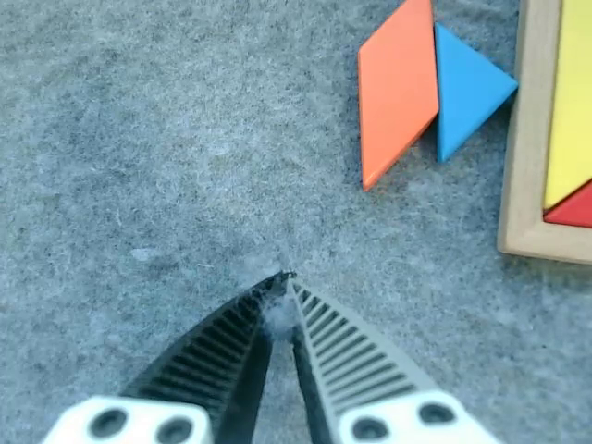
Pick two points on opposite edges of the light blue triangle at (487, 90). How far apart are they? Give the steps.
True size ≈ 2.3 cm
Opposite edges: (439, 92), (515, 90)
Apparent size = √((515 − 439)² + (92 − 90)²) = 76 px
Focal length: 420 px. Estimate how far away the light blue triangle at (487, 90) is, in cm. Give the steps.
Distance from the camera = focal length × true size / apparent size = 420 × 2.3 / 76 = 12.7 cm
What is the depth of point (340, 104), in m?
0.148
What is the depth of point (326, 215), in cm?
14.3
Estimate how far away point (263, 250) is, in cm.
14.4
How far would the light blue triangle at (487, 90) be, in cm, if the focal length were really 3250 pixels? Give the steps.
Distance from the camera = focal length × true size / apparent size = 3250 × 2.3 / 76 = 98.4 cm
